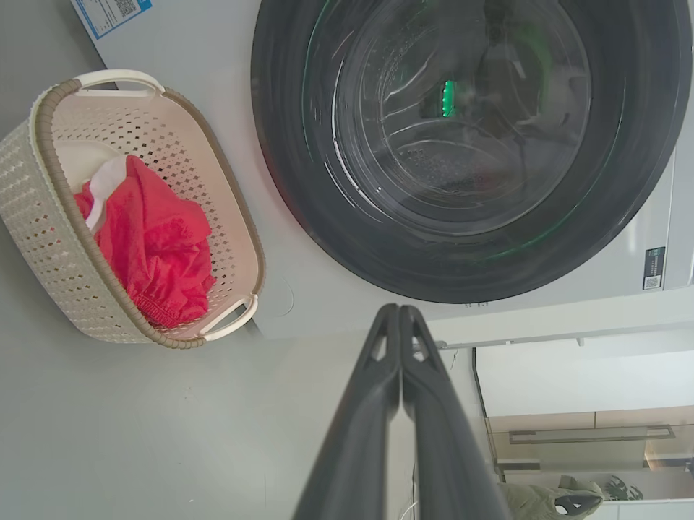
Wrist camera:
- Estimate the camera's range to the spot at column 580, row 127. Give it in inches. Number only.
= 13.5
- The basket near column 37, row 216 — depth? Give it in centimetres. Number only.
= 28.9
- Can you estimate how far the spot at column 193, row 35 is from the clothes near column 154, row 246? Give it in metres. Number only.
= 0.238
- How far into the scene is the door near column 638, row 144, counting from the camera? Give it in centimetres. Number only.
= 31.1
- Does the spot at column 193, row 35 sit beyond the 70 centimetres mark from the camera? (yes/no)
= No
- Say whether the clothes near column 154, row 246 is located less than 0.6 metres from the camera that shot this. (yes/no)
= Yes
